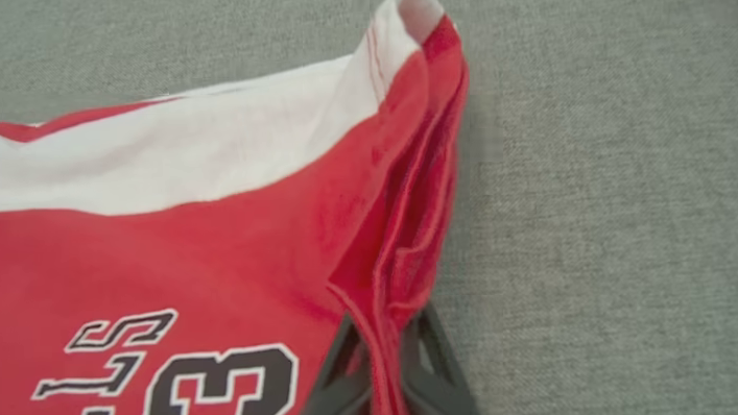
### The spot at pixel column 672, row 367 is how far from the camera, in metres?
about 0.106 m

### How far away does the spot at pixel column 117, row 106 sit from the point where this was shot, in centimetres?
about 18.4 cm

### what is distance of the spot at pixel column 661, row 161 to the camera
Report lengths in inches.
about 5.2 in

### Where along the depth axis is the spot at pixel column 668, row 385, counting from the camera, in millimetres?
about 105 mm

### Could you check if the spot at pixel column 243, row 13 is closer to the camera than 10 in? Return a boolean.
true

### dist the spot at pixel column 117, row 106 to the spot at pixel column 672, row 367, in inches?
about 7.3 in

